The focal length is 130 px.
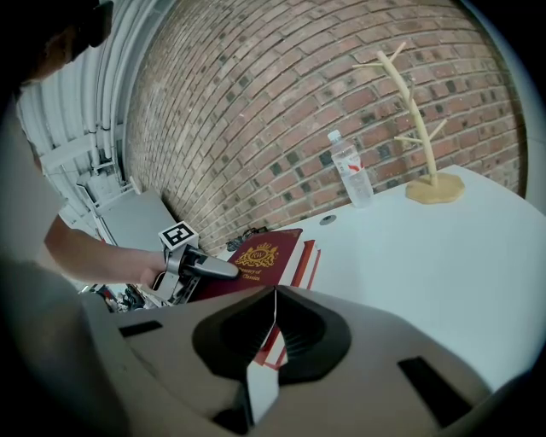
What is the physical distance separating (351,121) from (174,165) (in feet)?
3.23

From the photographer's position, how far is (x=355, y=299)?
0.15 m

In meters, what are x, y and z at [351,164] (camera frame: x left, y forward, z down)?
(-0.189, 0.283, -0.146)

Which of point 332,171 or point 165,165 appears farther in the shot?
point 165,165

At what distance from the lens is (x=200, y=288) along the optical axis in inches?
8.20

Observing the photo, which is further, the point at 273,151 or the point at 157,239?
the point at 157,239

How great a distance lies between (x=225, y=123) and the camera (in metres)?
0.43

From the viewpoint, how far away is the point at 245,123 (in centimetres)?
41.1

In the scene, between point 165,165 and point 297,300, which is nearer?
point 297,300

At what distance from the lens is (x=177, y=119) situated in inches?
19.53

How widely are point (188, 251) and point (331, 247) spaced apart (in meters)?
0.30

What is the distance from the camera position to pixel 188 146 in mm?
565

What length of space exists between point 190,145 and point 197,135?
3.32 inches

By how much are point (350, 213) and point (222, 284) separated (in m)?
0.37

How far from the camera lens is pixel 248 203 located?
61.0 cm

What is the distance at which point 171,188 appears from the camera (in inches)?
33.02

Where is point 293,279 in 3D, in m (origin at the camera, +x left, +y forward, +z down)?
(-0.030, 0.217, 0.102)
